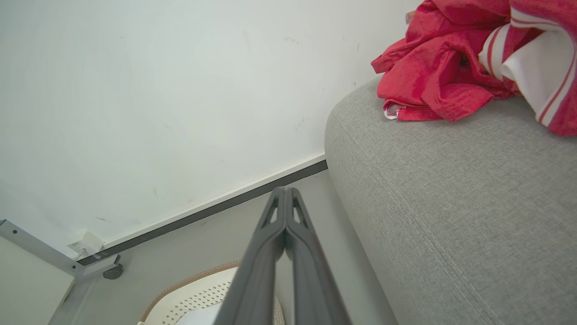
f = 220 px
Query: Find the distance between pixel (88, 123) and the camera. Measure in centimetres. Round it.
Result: 62 cm.
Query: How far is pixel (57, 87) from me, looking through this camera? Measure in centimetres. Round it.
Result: 56 cm.
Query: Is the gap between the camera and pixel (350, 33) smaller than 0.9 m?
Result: Yes.
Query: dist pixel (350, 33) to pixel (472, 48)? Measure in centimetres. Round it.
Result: 43 cm.
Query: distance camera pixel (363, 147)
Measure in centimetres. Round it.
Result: 31 cm.
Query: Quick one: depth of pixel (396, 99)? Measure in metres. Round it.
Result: 0.28 m.
